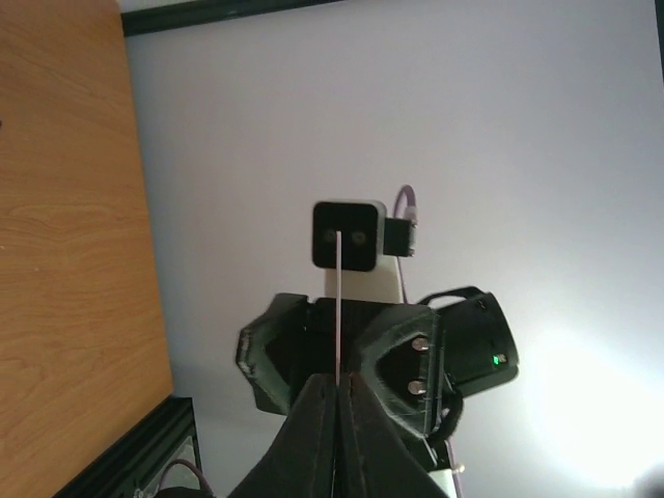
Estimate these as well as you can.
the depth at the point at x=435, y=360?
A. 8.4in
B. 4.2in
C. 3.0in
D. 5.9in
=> A
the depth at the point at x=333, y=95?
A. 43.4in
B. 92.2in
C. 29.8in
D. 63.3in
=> C
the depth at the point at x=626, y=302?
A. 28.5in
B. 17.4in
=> A
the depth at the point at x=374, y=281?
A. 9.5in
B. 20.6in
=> A
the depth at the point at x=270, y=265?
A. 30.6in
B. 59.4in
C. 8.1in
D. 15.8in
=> A
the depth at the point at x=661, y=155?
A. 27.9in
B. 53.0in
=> A
